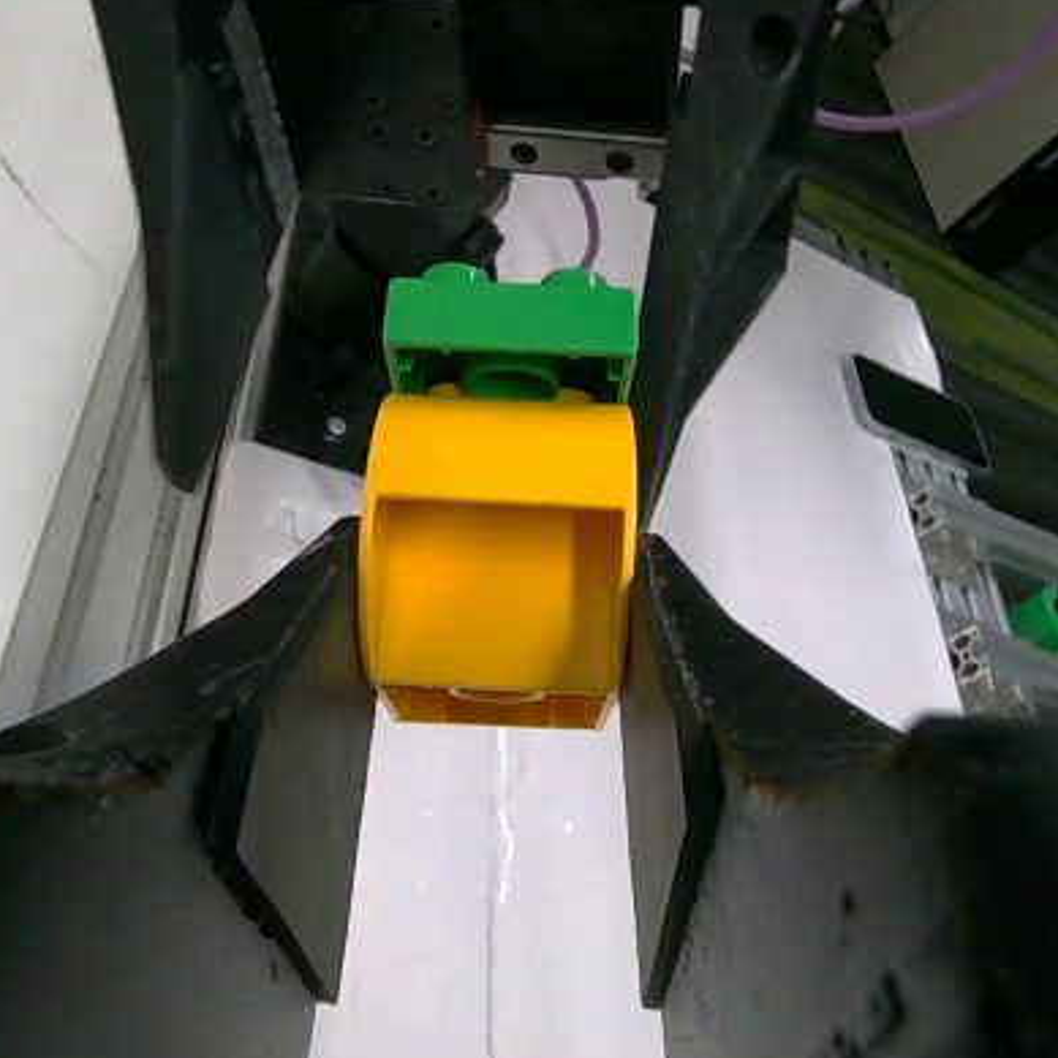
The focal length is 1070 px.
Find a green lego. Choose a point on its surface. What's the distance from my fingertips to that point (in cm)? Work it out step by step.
Where the fingertips would meet: at (497, 554), depth ~ 14.9 cm
Green lego: at (501, 341), depth ~ 13.4 cm
Forward = object depth - fingertip depth = 13.4 - 14.9 = -1.5 cm
Right of the fingertips ~ 0.1 cm
Down from the fingertips ~ -2.8 cm
Straight-line distance = sqrt(forward**2 + right**2 + down**2) = sqrt((-1.5)**2 + 0.1**2 + (-2.8)**2) = 3.2 cm
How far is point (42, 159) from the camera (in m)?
0.551
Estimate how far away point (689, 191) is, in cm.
16.3
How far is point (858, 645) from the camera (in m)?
0.697
